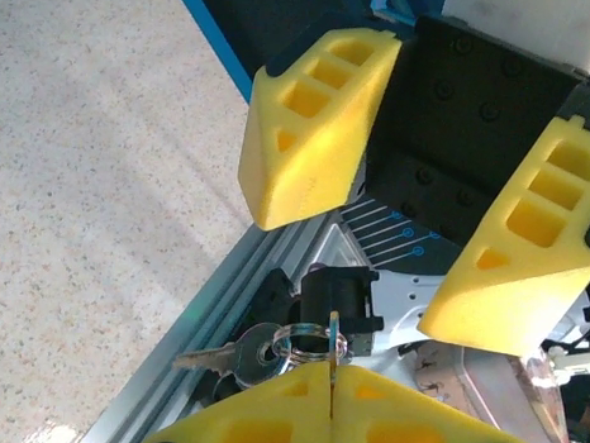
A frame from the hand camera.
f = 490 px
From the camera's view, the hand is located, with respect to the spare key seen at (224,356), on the right.
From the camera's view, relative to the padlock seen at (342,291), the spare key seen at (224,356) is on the left.
